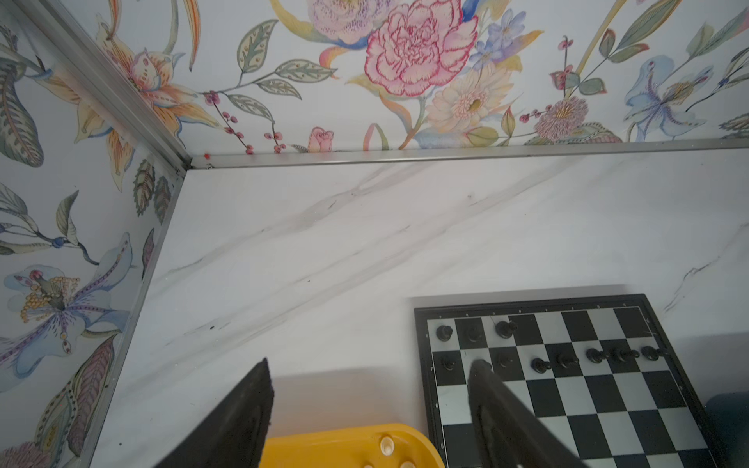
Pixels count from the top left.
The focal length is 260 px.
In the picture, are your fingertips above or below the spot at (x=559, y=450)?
Above
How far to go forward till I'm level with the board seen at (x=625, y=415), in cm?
Roughly 11.3 centimetres
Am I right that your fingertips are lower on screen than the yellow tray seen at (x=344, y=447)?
No
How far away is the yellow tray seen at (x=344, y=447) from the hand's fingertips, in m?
Roughly 0.279 metres
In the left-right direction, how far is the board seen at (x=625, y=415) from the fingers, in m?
0.292 metres right
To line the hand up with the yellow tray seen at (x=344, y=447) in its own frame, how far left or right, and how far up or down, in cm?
2.8 centimetres left, 25.8 centimetres down
